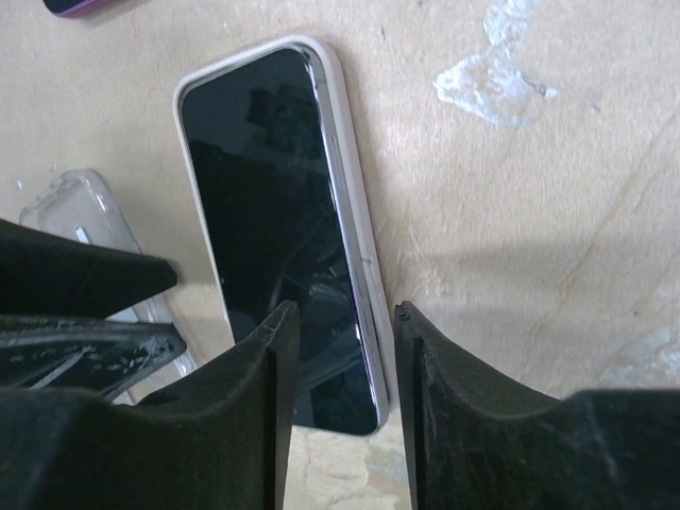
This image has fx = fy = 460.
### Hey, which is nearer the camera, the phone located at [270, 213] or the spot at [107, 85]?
the phone located at [270, 213]

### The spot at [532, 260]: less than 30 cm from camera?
yes

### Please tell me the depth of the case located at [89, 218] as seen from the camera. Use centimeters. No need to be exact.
25 cm

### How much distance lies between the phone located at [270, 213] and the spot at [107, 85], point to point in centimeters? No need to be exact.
11 cm

